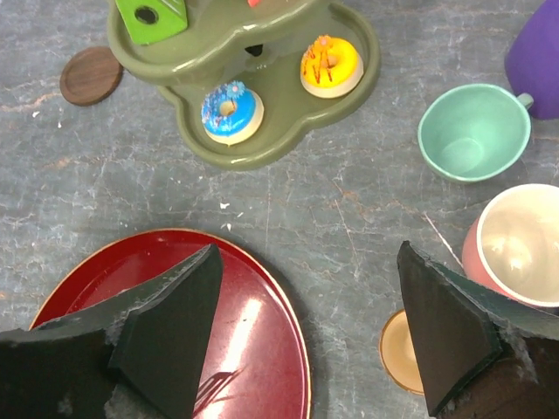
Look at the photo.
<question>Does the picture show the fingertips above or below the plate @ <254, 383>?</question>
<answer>The fingertips appear above the plate @ <254, 383> in the picture.</answer>
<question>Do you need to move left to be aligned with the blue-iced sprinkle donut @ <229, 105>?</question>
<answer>yes</answer>
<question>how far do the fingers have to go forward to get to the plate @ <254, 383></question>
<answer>1.4 cm or so.</answer>
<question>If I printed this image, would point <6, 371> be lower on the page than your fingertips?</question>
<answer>Yes.</answer>
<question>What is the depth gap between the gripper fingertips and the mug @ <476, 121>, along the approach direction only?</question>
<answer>Still 21.4 cm.</answer>
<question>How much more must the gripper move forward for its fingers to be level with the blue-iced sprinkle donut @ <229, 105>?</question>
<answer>That'd be 27.2 cm.</answer>
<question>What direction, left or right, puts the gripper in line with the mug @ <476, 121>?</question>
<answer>My answer: right.</answer>
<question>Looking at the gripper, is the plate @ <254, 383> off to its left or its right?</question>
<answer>For the plate @ <254, 383>, it's left.</answer>
